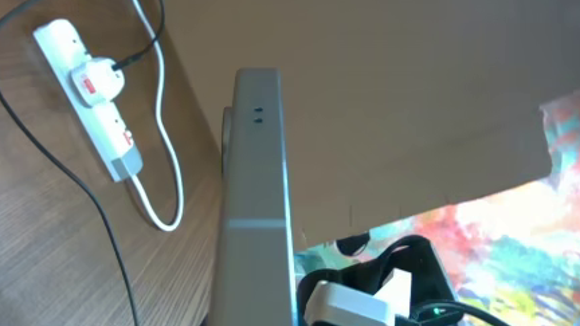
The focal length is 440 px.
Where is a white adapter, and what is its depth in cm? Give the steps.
Location: (91, 82)
Edge pixels: (58, 19), (140, 167)
Apparent span = sqrt((140 - 58)**2 + (167 - 19)**2) = 169 px
Real span ~ 20.1 cm
Depth = focal length * real span / apparent span = 440 * 20.1 / 169 = 52.3 cm
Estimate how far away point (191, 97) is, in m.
0.903
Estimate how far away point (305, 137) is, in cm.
93.2
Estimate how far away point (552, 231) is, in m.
2.303
